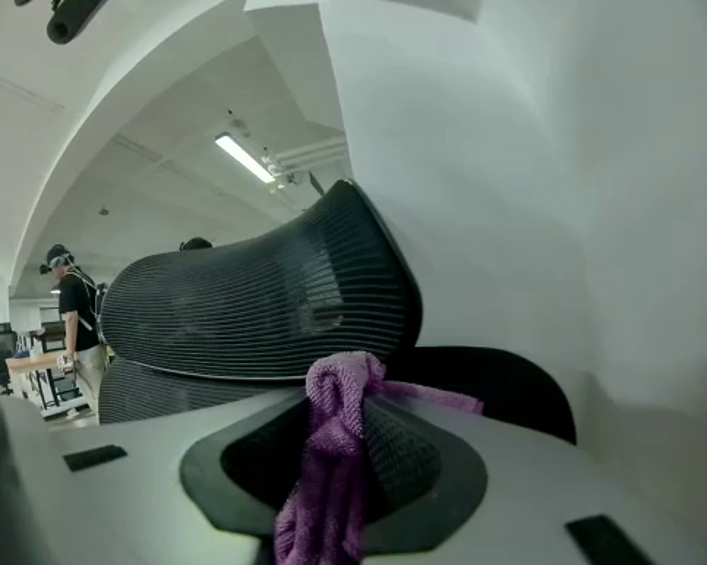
Comparing the spot at 321,189 and the spot at 239,169, the smaller distance from the camera belongs to the spot at 239,169.
Measured point to point, the spot at 252,360 and the spot at 315,428 are 0.12 meters apart.
From where the picture was taken, the spot at 268,177 is about 3.14 meters away.
The real-world distance between the spot at 262,91 and the spot at 334,267 is approximately 2.96 meters.
Of the spot at 262,91 and the spot at 334,267, nearest the camera position is the spot at 334,267.
For the spot at 315,428 versus the spot at 252,360, the deeper object is the spot at 252,360.
